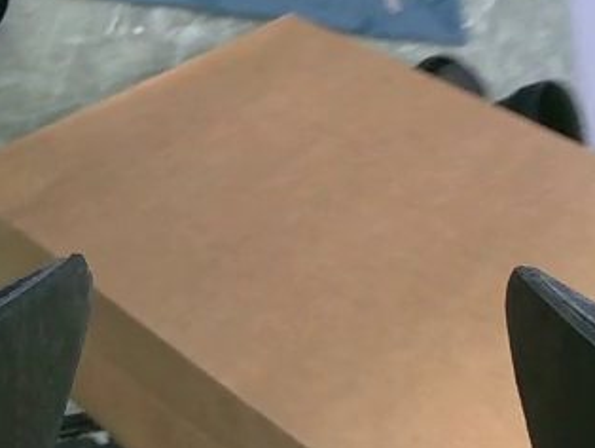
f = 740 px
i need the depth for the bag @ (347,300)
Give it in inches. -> 12.7
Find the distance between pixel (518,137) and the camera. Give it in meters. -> 0.429
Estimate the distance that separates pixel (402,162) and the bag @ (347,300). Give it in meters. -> 0.109
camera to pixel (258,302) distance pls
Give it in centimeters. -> 31.7
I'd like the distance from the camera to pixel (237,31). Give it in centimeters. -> 58.0
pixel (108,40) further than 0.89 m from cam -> no
